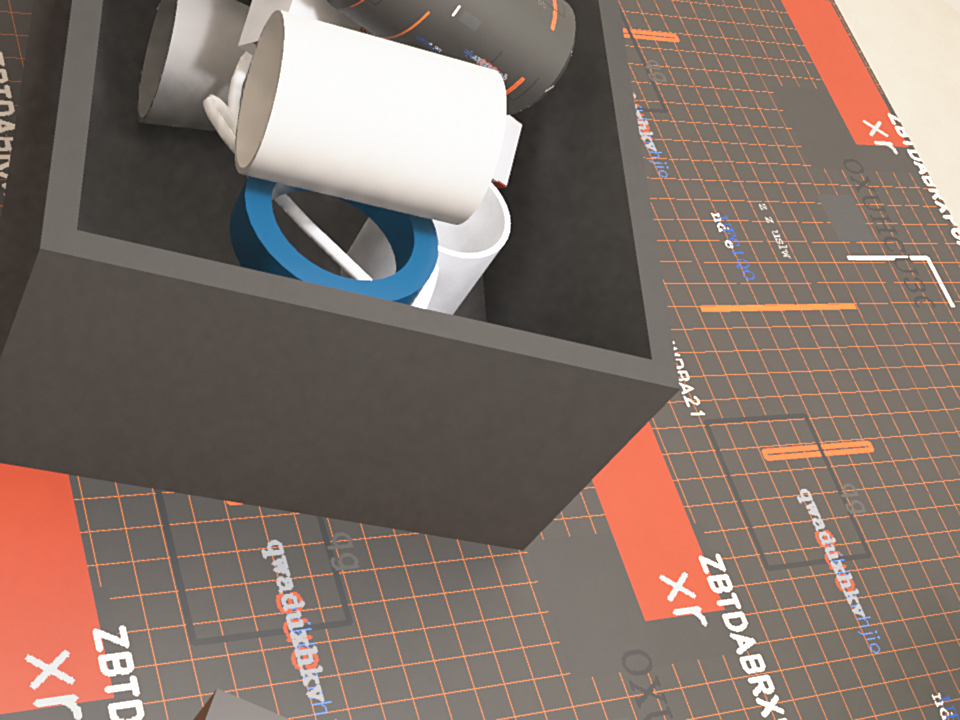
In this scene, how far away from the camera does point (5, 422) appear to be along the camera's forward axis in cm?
73.0

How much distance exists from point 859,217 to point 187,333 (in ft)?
2.121

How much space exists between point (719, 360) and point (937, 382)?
187 mm

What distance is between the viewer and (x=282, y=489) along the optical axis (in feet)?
2.609

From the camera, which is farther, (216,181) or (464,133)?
(216,181)

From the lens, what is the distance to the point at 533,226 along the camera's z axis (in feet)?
2.975

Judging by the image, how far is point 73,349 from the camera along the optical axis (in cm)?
68.6

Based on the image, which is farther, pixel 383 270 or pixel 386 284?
pixel 383 270

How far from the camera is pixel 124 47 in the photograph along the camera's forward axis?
94.1 cm

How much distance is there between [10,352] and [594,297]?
0.297 meters

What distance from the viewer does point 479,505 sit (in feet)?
2.693

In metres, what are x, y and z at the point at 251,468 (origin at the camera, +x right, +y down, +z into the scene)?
(-0.114, 0.054, 0.777)

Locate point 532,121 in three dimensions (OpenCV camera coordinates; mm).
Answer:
(32, -143, 940)

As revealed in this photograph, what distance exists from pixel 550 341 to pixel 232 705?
0.223 metres

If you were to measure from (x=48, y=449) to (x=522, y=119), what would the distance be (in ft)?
1.193

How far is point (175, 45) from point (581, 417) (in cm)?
30.9

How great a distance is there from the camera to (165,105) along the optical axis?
870 mm

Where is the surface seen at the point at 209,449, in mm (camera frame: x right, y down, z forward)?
(-131, 44, 760)

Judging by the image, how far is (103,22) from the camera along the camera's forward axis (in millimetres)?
945

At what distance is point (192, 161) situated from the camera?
914mm

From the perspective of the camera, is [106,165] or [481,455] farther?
[106,165]
